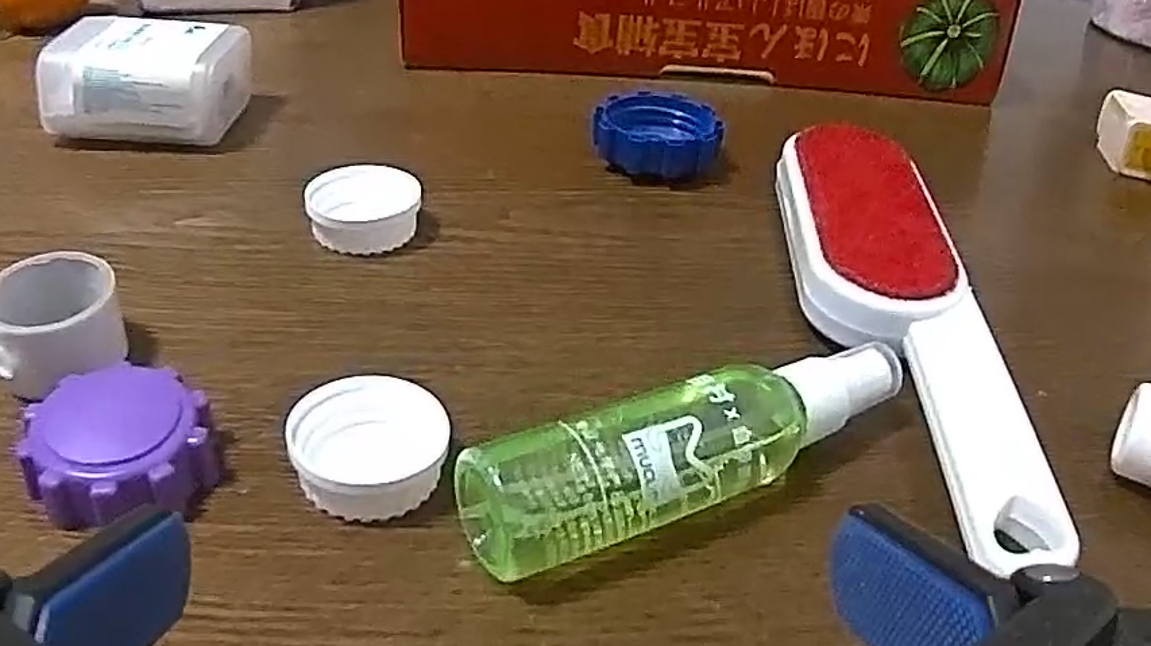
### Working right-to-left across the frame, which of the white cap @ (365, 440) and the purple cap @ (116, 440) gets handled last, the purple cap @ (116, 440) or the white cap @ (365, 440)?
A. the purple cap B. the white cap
A

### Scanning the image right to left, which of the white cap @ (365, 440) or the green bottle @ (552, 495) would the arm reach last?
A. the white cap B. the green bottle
A

